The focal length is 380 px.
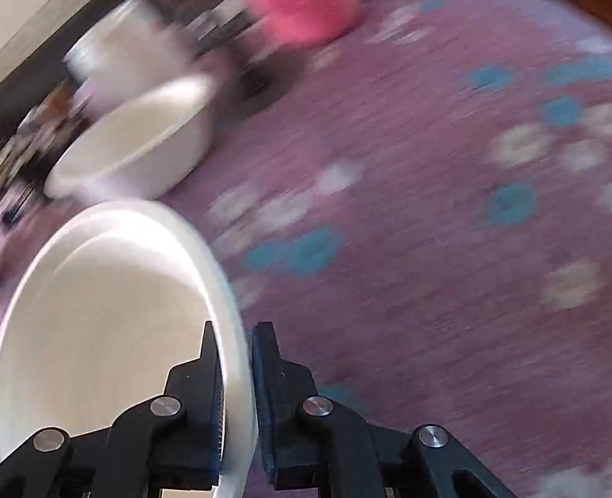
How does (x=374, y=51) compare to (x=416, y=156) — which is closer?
(x=416, y=156)

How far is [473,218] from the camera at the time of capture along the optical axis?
0.508 feet

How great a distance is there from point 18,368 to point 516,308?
8.73 inches

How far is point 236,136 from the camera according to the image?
25.1cm

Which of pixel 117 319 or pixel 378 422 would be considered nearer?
pixel 378 422

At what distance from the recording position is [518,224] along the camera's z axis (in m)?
0.144

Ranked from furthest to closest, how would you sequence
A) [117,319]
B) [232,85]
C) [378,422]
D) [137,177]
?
[232,85] > [137,177] > [117,319] > [378,422]

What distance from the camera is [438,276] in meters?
0.149

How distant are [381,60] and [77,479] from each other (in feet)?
0.866

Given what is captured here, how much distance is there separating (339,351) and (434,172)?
0.094m

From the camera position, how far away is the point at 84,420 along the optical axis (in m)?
0.137

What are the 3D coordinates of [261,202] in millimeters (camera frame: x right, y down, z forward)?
(-25, -26, 208)

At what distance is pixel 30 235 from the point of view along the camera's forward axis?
0.320m

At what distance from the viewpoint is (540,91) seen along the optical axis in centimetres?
16.4

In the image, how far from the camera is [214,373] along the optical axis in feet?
0.288

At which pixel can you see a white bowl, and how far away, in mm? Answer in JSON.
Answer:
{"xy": [116, 363], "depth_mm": 145}

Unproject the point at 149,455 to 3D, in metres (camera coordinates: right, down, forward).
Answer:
(-0.028, 0.040, 0.059)

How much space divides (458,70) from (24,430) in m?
0.306
